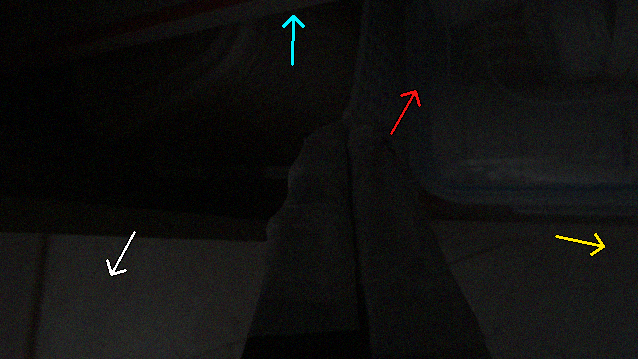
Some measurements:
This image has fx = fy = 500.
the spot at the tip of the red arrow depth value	42 centimeters
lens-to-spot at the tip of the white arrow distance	101 centimeters
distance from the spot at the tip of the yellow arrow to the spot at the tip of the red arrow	35 centimeters
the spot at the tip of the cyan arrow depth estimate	42 centimeters
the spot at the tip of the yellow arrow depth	60 centimeters
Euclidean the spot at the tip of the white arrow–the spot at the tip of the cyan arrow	78 centimeters
